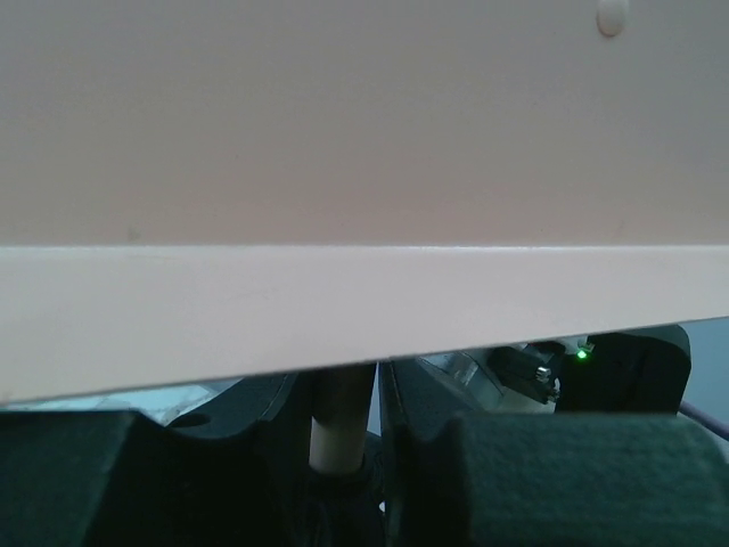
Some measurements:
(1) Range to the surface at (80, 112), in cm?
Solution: 7.8 cm.
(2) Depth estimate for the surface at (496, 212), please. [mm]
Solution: 98 mm.
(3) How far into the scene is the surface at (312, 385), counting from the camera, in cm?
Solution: 9.3 cm.
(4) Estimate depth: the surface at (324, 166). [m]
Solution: 0.088 m.
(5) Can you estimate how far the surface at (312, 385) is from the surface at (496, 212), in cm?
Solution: 5.5 cm.
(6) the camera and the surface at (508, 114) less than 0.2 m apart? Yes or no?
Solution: Yes.
